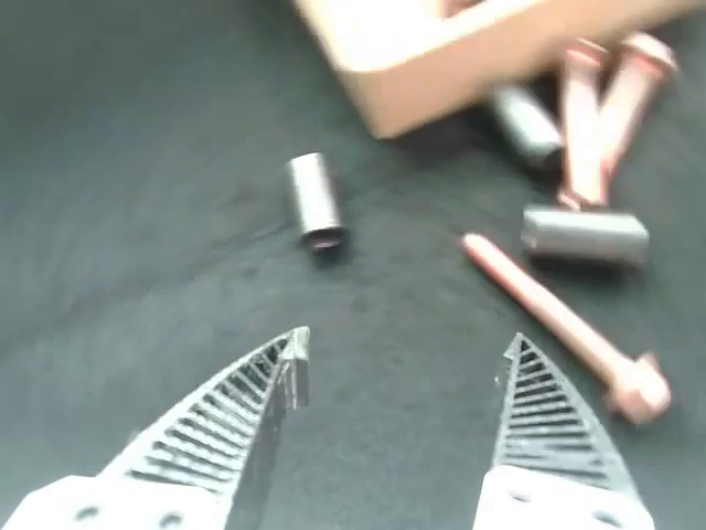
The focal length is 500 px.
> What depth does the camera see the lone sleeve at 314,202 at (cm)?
19.7
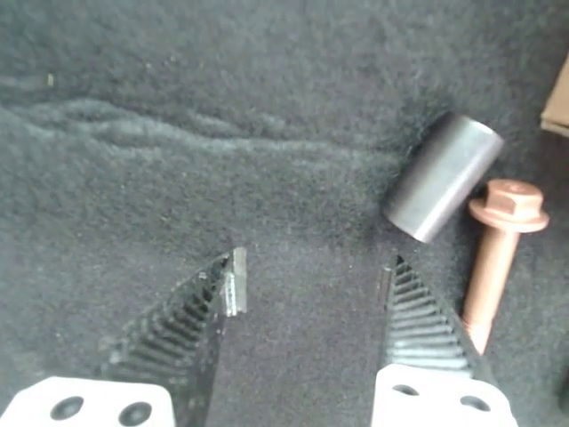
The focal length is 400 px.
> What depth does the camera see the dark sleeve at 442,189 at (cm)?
11.9
